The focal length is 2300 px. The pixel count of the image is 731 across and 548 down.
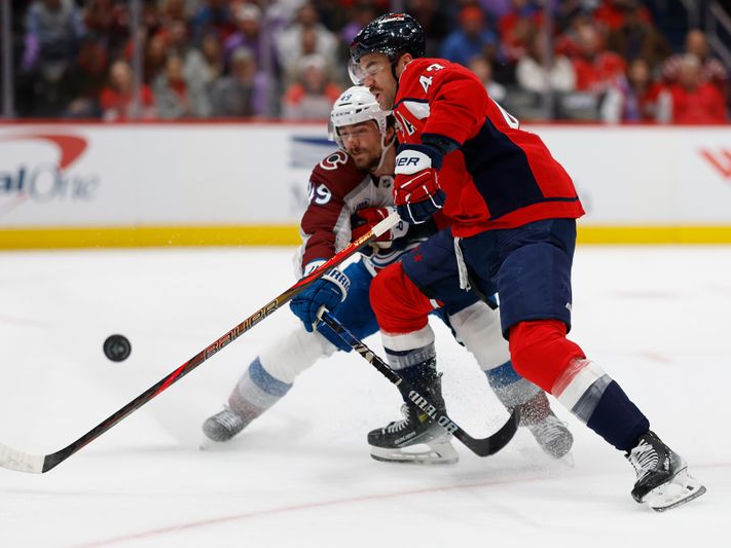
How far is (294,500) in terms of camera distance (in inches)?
196

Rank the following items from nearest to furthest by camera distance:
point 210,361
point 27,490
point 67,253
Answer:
point 27,490, point 210,361, point 67,253

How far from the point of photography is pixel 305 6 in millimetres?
15771

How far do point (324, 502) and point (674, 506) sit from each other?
2.57 ft

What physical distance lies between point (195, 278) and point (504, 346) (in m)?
7.04

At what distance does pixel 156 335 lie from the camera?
935 cm

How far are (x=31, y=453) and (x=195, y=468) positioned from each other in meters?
0.50

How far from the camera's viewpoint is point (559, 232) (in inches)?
203

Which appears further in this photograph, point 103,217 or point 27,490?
point 103,217

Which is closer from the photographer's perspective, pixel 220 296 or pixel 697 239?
pixel 220 296

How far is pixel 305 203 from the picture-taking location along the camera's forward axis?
1518cm

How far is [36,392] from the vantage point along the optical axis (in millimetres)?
7237

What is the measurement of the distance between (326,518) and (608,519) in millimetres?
571

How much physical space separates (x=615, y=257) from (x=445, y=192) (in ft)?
29.8

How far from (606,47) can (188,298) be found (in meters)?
6.15

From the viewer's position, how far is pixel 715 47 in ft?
55.9

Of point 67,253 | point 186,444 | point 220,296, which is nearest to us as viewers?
point 186,444

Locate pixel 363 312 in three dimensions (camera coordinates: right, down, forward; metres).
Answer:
(-0.01, 0.10, 6.04)

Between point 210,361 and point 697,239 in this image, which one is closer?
point 210,361

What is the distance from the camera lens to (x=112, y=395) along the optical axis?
726 cm

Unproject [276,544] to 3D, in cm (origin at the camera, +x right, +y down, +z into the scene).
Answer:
(-17, 51, 434)

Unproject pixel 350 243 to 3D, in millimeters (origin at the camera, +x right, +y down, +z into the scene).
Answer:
(-40, -81, 6035)

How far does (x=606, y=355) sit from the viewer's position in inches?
333
